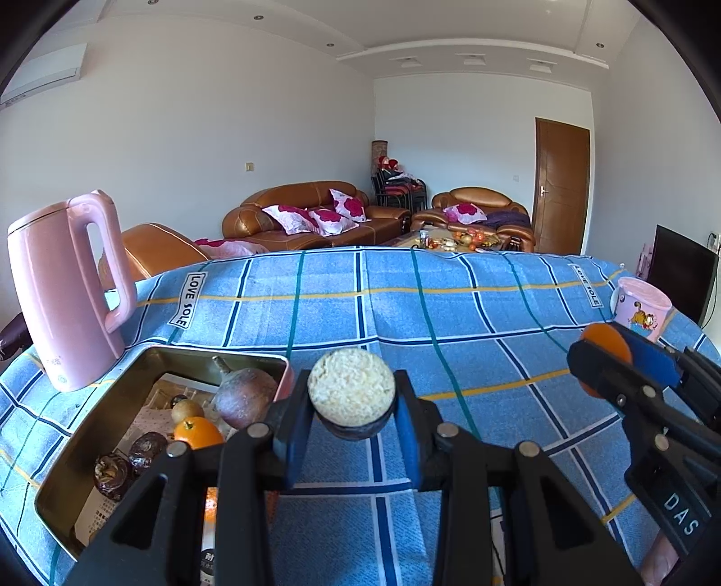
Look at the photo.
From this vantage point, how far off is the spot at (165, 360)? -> Approximately 0.215 metres.
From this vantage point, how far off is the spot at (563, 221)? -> Approximately 3.041 metres.
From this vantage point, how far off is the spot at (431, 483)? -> Approximately 0.065 metres.
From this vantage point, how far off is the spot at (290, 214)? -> Approximately 2.160 metres.
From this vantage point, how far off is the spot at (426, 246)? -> Approximately 1.756 metres.
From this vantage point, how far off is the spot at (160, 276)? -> Approximately 0.363 metres.
